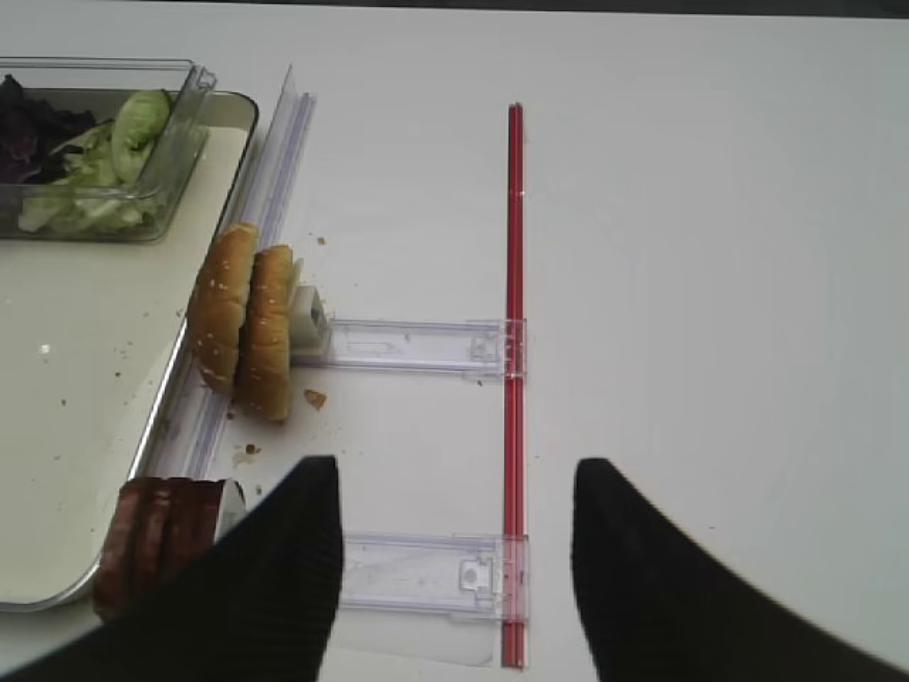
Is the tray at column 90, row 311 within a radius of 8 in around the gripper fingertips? no
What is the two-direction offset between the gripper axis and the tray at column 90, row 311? 8.6 in left, then 3.0 in down
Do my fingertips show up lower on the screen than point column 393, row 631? no
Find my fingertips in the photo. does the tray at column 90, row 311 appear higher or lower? higher
